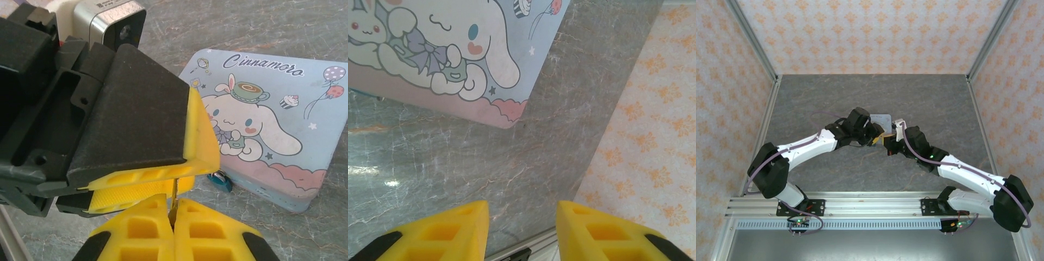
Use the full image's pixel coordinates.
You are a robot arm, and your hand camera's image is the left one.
* **the pastel-blue cartoon tin seen at (x=271, y=131) left or right of hand:** Right.
* **side offset the tiny teal padlock seen at (x=222, y=182):** Right by 5 centimeters.
* **tool tip to the pastel-blue cartoon tin seen at (x=271, y=131) along axis:** 9 centimeters.
